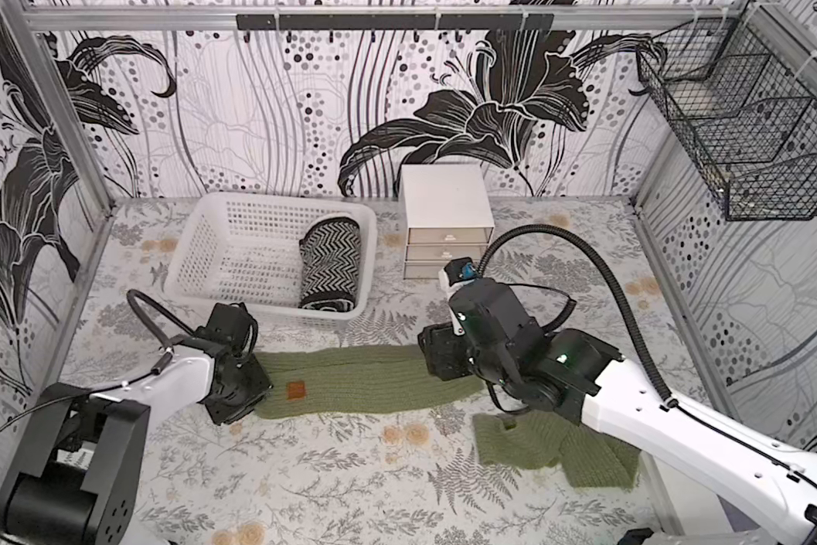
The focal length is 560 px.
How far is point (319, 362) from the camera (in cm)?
99.3
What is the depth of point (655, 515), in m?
0.821
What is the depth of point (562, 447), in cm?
87.2
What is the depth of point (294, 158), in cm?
119.2
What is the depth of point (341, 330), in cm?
102.6
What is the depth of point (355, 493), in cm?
84.7
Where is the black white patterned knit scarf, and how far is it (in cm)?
(331, 246), 102.9 cm
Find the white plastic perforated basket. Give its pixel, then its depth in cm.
(230, 253), 113.3 cm
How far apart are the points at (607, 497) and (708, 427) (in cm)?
43.4
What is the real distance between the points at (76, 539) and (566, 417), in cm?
44.6
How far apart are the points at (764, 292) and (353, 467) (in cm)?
72.5
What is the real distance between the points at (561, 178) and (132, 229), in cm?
92.9
